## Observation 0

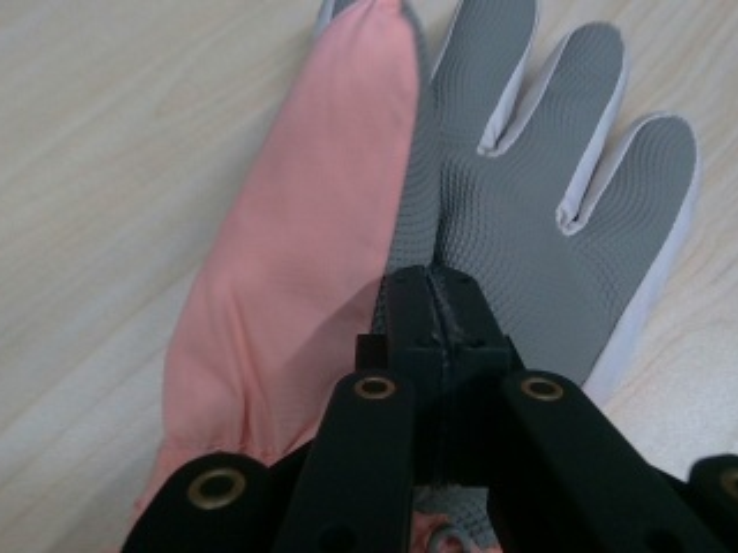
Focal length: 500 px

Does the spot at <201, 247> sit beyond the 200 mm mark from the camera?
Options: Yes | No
No
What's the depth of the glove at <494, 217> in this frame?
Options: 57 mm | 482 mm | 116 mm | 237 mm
116 mm
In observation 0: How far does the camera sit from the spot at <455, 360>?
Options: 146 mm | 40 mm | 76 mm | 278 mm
76 mm
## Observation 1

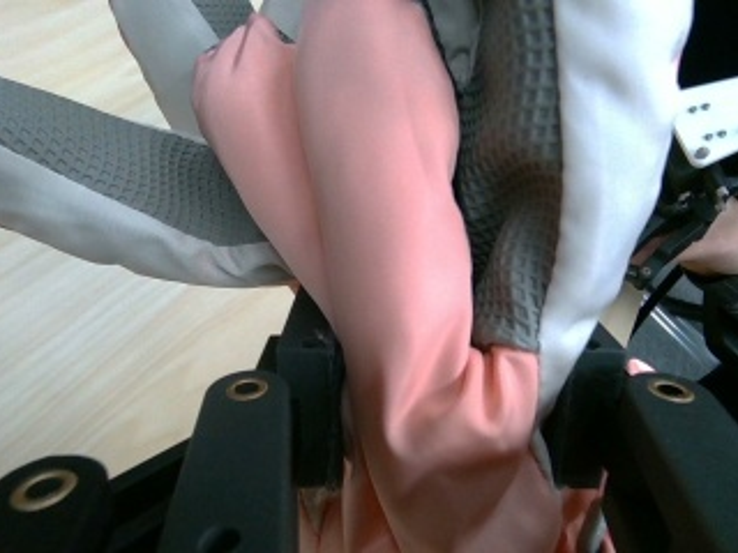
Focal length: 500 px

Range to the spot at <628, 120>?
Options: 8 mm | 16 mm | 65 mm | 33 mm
65 mm
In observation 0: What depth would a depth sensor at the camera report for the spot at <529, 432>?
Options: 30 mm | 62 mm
62 mm
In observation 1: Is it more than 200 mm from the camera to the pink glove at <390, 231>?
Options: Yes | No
No
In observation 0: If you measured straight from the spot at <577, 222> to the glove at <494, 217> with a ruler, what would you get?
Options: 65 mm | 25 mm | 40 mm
25 mm
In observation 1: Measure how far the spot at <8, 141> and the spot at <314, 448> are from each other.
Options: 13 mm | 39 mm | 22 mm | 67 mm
67 mm
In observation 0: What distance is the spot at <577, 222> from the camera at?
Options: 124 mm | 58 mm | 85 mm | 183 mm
124 mm
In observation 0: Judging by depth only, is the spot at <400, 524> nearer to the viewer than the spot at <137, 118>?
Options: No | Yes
Yes
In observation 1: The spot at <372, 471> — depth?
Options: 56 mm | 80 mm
80 mm
